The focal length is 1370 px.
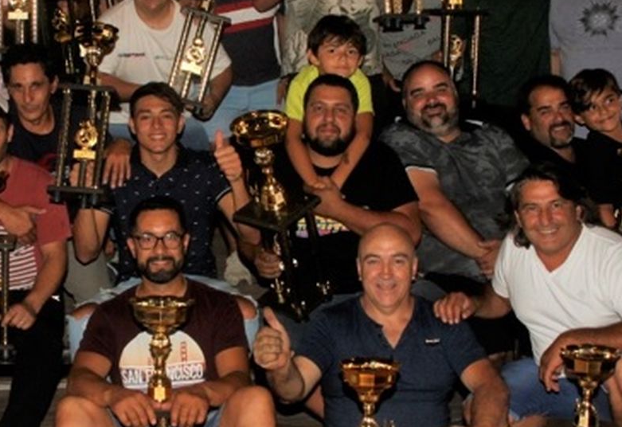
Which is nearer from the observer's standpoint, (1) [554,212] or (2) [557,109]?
(1) [554,212]

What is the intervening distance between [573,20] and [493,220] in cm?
139

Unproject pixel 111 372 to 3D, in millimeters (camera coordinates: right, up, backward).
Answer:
(-626, -499, -4279)

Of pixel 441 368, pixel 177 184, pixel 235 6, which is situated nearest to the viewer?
pixel 441 368

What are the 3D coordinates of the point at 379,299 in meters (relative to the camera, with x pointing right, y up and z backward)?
(0.20, -0.26, -4.14)

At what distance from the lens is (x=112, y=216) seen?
5.06 metres

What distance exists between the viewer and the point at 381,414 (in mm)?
4265

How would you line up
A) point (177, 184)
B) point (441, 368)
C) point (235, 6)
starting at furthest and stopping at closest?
point (235, 6) > point (177, 184) > point (441, 368)

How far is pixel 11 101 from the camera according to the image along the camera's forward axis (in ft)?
18.4

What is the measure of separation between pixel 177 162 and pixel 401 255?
1.28 metres

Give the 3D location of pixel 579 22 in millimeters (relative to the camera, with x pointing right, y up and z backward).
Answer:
(1232, 879, -6433)

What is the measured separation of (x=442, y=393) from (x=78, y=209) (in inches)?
65.5

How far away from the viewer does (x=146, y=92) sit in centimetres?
500

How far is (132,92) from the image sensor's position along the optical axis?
5.62m

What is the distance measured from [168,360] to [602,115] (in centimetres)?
236

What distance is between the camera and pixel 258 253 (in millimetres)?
4980

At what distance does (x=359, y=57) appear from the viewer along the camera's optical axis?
5.40m

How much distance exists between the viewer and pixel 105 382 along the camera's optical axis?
13.3 feet

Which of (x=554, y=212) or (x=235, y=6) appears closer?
(x=554, y=212)

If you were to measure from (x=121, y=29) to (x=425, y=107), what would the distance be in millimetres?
1342

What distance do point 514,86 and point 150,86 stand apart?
6.72 feet

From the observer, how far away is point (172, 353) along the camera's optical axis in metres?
4.29

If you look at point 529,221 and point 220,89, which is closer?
point 529,221
